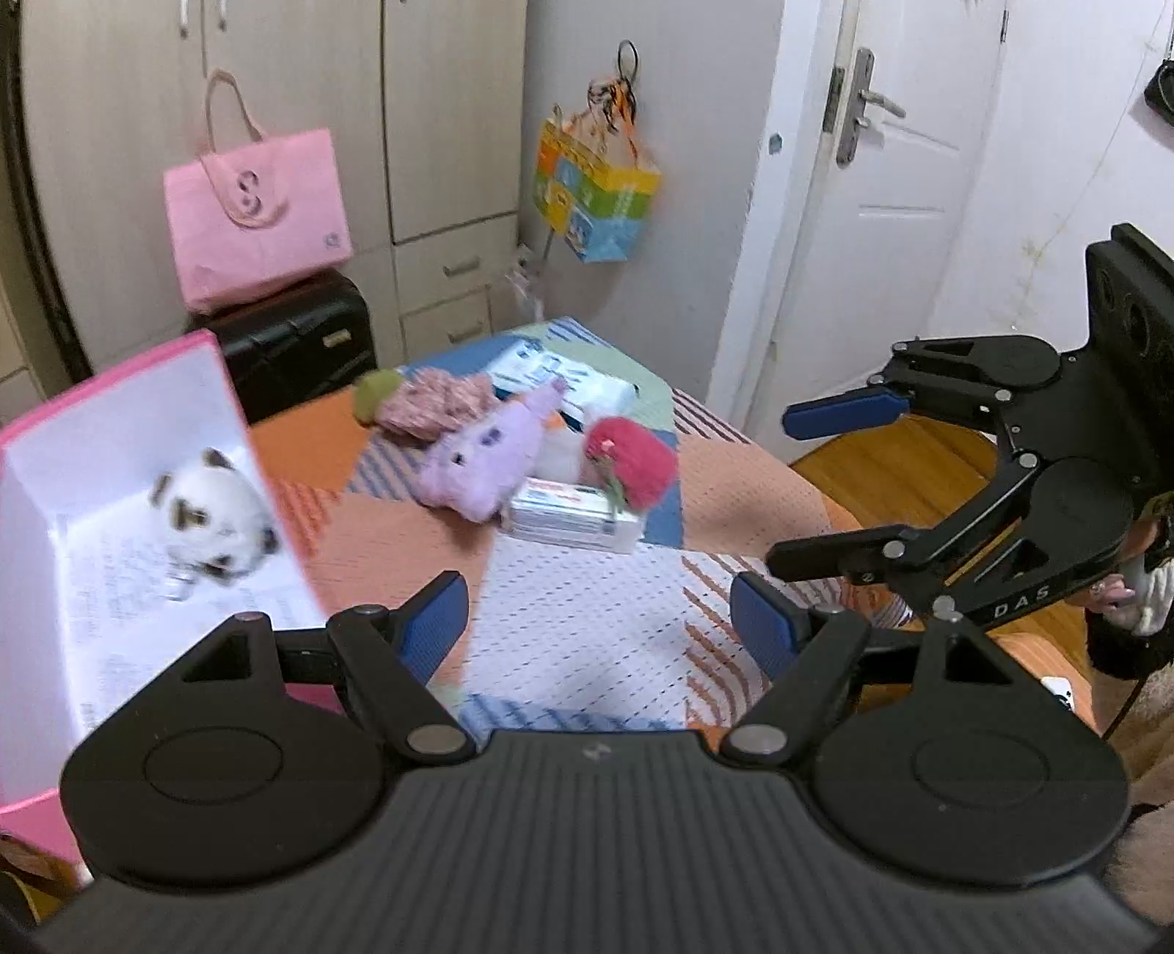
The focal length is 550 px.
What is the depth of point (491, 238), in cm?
127.2
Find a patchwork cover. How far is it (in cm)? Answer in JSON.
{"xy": [587, 624], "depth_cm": 31.1}
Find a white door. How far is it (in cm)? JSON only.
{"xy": [880, 183], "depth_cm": 89.4}
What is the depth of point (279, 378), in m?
0.827
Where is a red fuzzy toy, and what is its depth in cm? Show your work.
Pixel: (631, 462)
Edges: (598, 420), (665, 494)
Size in pixels = √((665 - 598)² + (494 - 420)²) = 100 px
Physical size ≈ 6.0 cm
Distance = focal length × physical size / size in pixels = 550 × 6.0 / 100 = 33.0 cm
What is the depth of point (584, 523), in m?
0.329
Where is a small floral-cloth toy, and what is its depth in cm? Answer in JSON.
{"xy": [433, 400], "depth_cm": 38.3}
